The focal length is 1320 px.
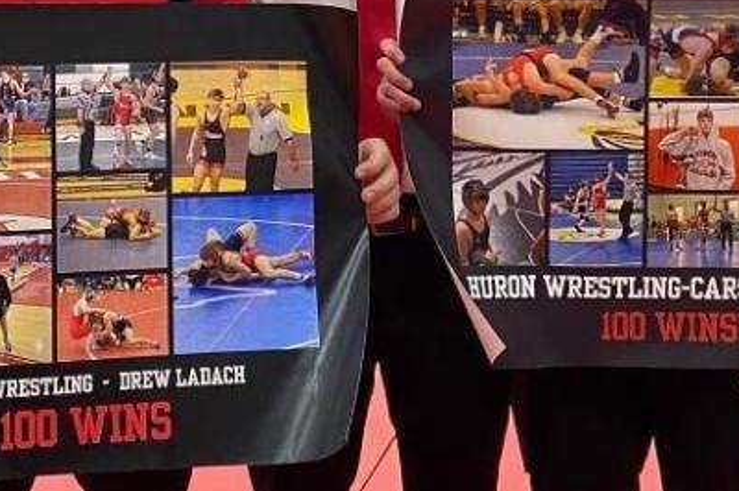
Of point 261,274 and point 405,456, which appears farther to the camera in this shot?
point 405,456

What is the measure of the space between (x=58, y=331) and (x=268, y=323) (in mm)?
304

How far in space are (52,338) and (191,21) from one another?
1.63ft

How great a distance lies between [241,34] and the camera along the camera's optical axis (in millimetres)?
1888

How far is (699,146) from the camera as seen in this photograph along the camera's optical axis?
205 centimetres

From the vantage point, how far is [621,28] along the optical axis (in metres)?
2.01

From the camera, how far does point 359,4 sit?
2235mm

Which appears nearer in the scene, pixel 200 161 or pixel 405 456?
pixel 200 161

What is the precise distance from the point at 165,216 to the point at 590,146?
66 centimetres

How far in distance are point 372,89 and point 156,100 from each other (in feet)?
1.53

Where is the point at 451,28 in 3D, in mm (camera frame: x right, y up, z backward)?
(124, 328, -1981)

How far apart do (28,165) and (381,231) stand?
24.9 inches

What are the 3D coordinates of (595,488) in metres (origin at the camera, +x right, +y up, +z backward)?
(0.36, -0.38, -2.18)

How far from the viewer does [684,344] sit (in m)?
2.07

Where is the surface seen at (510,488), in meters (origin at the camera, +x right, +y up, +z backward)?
(0.37, -0.65, -3.67)

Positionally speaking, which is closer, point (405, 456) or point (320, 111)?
point (320, 111)

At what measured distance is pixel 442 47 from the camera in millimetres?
1984

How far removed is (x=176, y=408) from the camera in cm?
191

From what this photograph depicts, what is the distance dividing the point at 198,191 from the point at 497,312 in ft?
1.64

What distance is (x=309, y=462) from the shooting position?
7.03 ft

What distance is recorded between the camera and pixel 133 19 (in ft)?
6.05
